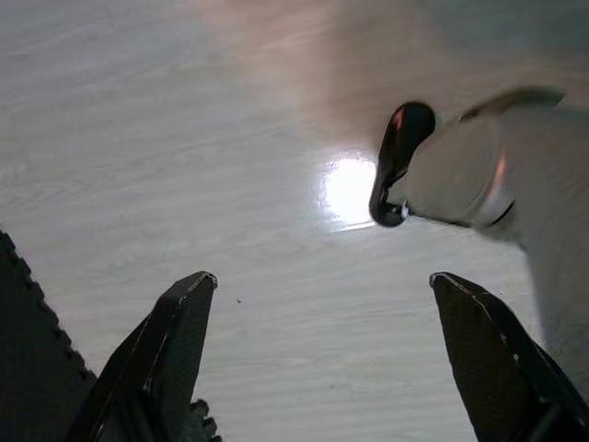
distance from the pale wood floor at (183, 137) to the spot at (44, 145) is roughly 246 millimeters
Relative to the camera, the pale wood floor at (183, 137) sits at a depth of 613 millimeters.
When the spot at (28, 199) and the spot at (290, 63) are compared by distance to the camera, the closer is the spot at (290, 63).
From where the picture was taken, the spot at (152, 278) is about 699 millimeters away.
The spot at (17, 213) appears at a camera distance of 684 millimeters.
